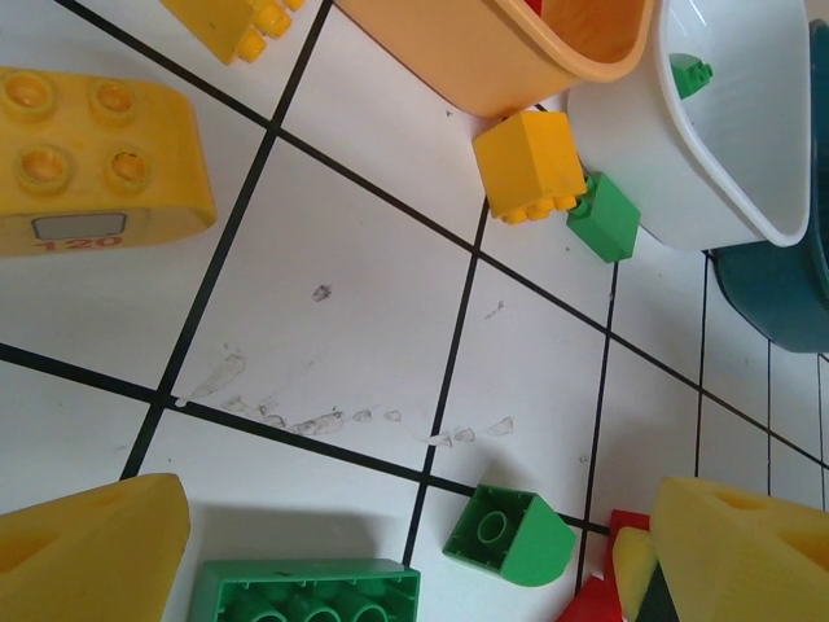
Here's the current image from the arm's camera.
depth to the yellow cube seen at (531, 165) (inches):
8.5
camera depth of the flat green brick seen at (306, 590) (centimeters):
15.0
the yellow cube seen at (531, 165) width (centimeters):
4.4
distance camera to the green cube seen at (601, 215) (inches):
10.5
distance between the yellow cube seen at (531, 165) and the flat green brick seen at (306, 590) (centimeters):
17.9
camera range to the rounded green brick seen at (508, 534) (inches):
7.3
